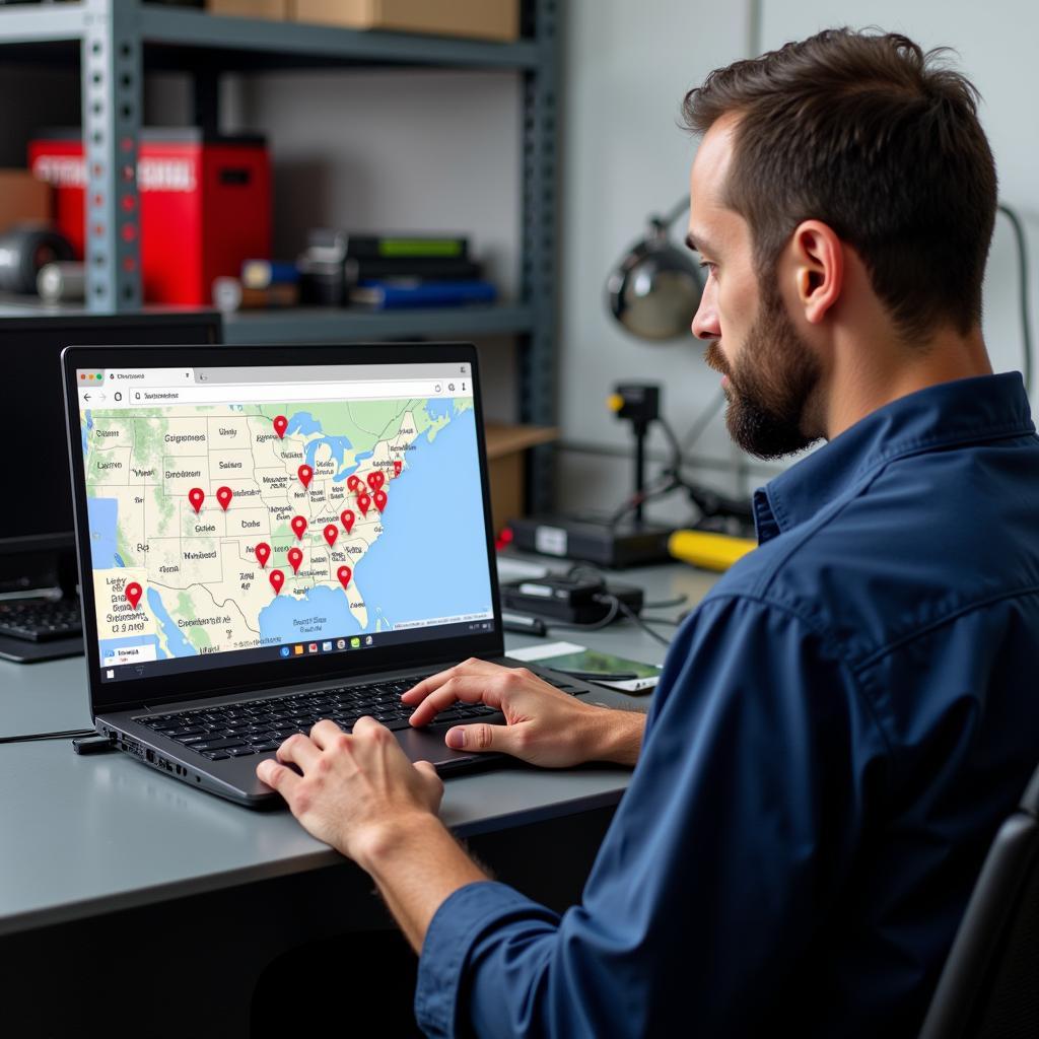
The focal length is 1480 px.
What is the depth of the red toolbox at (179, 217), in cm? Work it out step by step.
Edges: (27, 163), (272, 164)
True size parallel to the image plane ≈ 39.5 cm
Size in the image = sqrt((272 - 27)^2 + (164 - 163)^2) = 245 px
Distance from the camera = focal length * true size / size in the image = 1480 * 39.5 / 245 = 238.6 cm
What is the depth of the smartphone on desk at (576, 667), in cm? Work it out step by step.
Edges: (509, 651), (653, 689)
True size parallel to the image plane ≈ 14.9 cm
Size in the image = sqrt((653 - 509)^2 + (689 - 651)^2) = 149 px
Distance from the camera = focal length * true size / size in the image = 1480 * 14.9 / 149 = 148.0 cm
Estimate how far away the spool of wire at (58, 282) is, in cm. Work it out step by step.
Edges: (36, 282), (85, 282)
True size parallel to the image plane ≈ 7.5 cm
Size in the image = 85 - 36 = 49 px
Distance from the camera = focal length * true size / size in the image = 1480 * 7.5 / 49 = 226.5 cm
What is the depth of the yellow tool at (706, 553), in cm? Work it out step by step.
Edges: (670, 535), (752, 550)
True size parallel to the image plane ≈ 11.0 cm
Size in the image = sqrt((752 - 670)^2 + (550 - 535)^2) = 83 px
Distance from the camera = focal length * true size / size in the image = 1480 * 11.0 / 83 = 196.1 cm
